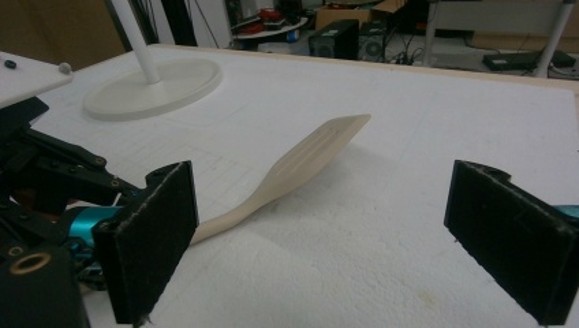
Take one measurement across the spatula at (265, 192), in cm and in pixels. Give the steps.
Actual size ≈ 14.1 cm
Endpoints: (211, 237), (360, 115)
Size in pixels = √((360 − 211)² + (237 − 115)²) = 193 px
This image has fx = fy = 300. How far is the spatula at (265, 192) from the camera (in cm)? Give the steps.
Distance = focal length × actual size ÷ size in pixels = 300 × 14.1 ÷ 193 = 21.9 cm
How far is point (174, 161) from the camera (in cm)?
29.7
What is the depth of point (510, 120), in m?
0.281
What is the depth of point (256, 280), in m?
0.181
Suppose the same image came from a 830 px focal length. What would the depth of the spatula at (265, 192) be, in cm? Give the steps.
Distance = focal length × actual size ÷ size in pixels = 830 × 14.1 ÷ 193 = 60.6 cm
